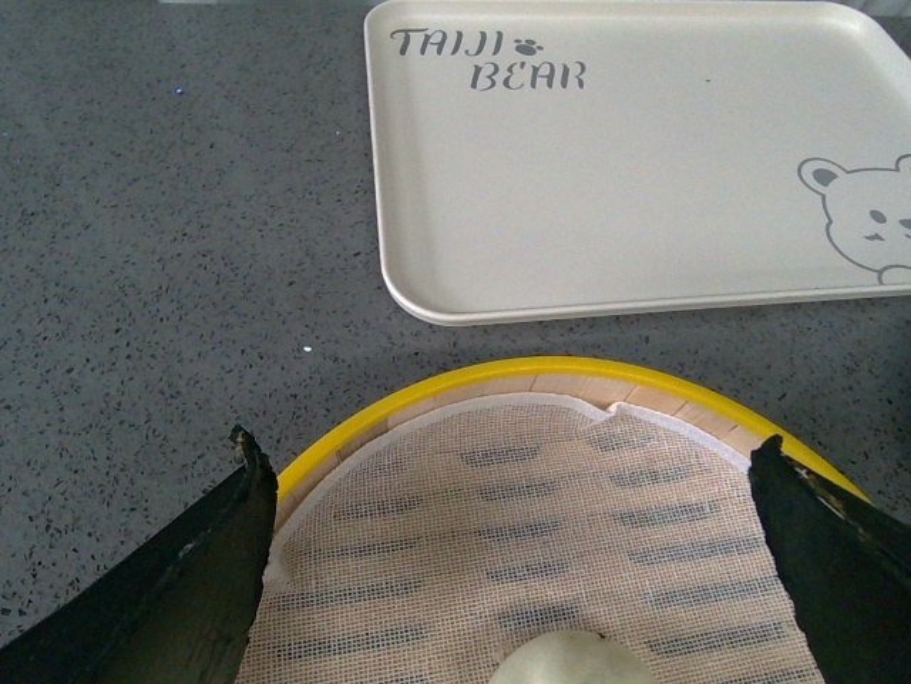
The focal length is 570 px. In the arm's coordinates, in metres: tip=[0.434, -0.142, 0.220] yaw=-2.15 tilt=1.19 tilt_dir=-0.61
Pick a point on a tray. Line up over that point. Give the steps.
Tray: at (584, 157)
Where the gripper would land: (456, 610)
Error right in the picture: about 0.076 m
Error up in the picture: about 0.256 m
Picture right, in the arm's axes = (cos(yaw), sin(yaw)) = (cos(-2.15), sin(-2.15)) = (-0.547, -0.837)
Picture up, in the arm's axes = (-sin(yaw), cos(yaw)) = (0.837, -0.547)
Move = error right * picture right + error up * picture up = 0.076 * (-0.547, -0.837) + 0.256 * (0.837, -0.547) = (0.173, -0.204) m
Target = tip + move = (0.434, -0.142) + (0.173, -0.204) = (0.607, -0.346) m
Length of the move = sqrt(0.173^2 + (-0.204)^2) = 0.267 m
Lined up to begin with (within 0.02 m)? 0.267 >= 0.02, so no
